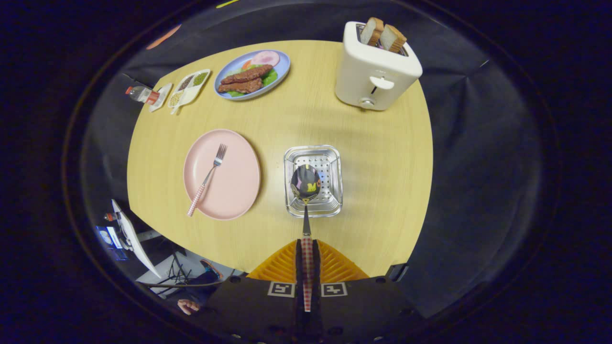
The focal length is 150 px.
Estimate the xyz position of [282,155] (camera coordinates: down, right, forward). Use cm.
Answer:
(-4.3, -5.5, 29.9)

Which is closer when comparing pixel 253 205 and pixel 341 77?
pixel 341 77

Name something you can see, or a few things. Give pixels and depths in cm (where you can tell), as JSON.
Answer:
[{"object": "wire cutlery holder", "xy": [313, 153]}, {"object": "white divided condiment tray", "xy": [190, 88]}, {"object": "small bottle", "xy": [140, 95]}, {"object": "spoon", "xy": [306, 190], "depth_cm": 18.9}, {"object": "pink plate", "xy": [239, 181], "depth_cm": 29.1}, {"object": "fork", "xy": [208, 178], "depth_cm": 29.6}]

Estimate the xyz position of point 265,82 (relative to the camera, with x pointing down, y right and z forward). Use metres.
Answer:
(-0.246, -0.106, 0.286)

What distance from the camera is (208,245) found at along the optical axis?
0.978 ft

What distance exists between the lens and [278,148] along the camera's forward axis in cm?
30.0

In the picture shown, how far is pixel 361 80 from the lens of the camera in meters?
0.190

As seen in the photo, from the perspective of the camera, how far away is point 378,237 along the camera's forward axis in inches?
11.20

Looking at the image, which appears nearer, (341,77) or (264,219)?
(341,77)

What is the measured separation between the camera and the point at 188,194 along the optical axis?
10.59 inches

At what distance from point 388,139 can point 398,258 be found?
1.089 ft

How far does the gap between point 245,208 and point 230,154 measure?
132 millimetres

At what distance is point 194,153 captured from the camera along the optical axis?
0.282 m

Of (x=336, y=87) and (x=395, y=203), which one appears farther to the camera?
(x=395, y=203)

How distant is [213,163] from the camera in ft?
0.967

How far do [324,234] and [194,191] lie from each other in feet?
1.037

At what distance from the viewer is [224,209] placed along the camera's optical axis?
0.951 ft

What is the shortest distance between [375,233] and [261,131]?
34.8cm
